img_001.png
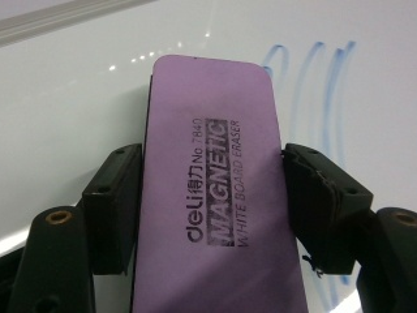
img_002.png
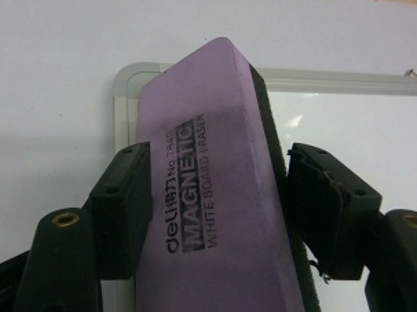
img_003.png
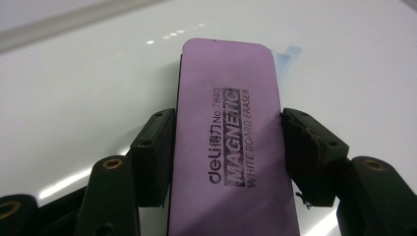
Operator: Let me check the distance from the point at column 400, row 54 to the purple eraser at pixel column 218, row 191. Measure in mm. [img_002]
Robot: 243 millimeters
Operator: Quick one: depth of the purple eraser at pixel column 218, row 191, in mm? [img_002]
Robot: 89 millimeters
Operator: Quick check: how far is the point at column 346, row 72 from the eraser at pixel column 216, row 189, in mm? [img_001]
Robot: 140 millimeters
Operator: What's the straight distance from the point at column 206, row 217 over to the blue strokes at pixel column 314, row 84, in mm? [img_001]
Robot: 124 millimeters
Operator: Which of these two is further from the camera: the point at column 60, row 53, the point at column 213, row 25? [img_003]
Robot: the point at column 213, row 25
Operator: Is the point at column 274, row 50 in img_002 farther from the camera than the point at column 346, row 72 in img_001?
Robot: yep
